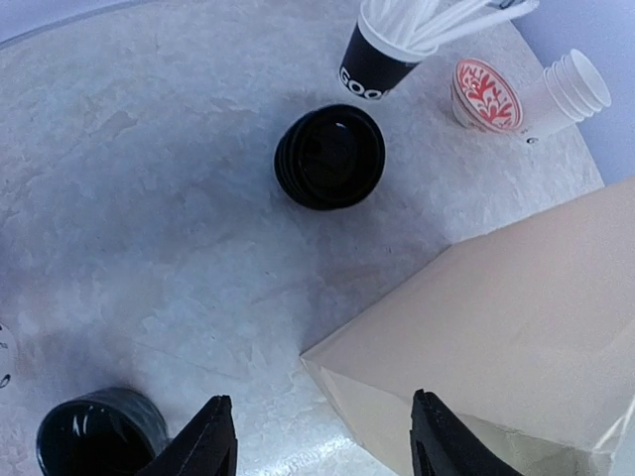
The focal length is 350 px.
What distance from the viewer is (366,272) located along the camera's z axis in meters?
0.338

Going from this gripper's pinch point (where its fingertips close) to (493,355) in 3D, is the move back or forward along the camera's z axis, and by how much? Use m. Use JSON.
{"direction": "forward", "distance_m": 0.020}

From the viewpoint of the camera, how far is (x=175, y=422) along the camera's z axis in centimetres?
25.3

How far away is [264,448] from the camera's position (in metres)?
0.268

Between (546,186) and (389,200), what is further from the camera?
(546,186)

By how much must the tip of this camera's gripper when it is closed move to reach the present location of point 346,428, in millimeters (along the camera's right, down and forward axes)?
(25, 125, 197)

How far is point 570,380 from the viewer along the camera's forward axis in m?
0.074

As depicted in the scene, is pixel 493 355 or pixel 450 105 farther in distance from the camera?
pixel 450 105

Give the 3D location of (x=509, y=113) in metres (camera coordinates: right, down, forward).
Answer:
(0.264, -0.173, 0.415)

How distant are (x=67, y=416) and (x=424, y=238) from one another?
0.362 metres

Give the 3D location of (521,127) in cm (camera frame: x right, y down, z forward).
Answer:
(29.3, -16.1, 43.1)

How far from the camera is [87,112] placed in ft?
0.975

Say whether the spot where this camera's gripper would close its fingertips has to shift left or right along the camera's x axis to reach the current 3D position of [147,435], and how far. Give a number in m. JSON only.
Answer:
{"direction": "left", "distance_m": 0.109}

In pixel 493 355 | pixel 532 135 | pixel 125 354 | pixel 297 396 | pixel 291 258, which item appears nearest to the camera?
pixel 493 355

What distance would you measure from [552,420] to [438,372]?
65mm

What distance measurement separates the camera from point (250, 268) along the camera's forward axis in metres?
0.307

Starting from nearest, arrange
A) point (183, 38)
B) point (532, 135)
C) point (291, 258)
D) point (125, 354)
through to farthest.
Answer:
point (125, 354) < point (291, 258) < point (183, 38) < point (532, 135)

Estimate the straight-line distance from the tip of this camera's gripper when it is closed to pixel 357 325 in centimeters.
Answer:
20.0

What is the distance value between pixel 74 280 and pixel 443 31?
0.420 m

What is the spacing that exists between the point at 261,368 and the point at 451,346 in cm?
19.1

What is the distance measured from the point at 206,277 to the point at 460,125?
373 mm

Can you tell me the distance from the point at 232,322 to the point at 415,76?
38.7 cm

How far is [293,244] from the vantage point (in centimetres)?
32.5

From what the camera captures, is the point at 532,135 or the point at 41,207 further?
the point at 532,135

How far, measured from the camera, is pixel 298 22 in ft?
1.324

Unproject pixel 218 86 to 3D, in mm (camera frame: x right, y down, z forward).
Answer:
(-108, -165, 346)

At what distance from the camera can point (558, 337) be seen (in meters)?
0.094
